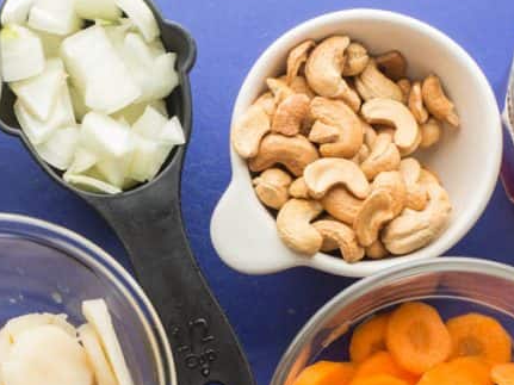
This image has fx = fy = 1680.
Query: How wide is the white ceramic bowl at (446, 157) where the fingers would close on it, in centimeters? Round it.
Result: 9 centimeters
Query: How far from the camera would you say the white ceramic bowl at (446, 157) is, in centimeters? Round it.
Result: 57 centimeters
